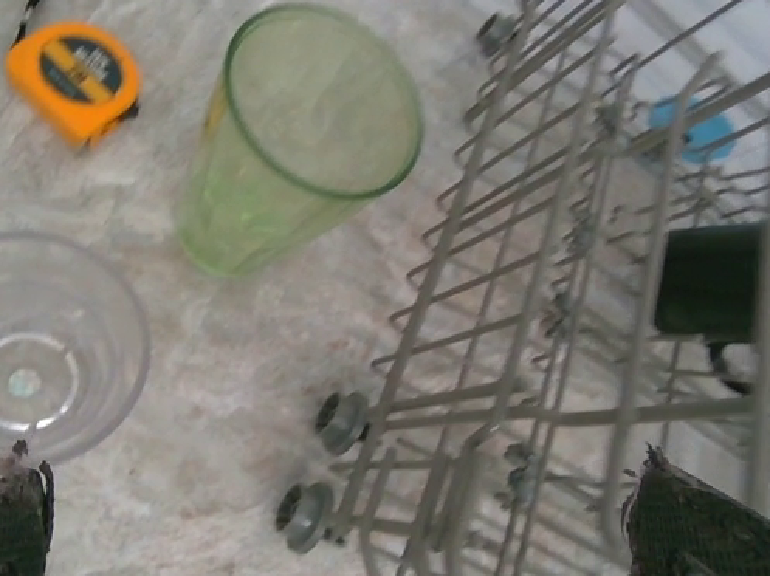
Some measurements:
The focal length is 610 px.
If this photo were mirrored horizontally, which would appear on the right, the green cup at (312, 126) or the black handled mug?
The green cup
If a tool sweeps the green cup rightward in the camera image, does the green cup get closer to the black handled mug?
Yes
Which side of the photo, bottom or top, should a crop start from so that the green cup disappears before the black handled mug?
Top
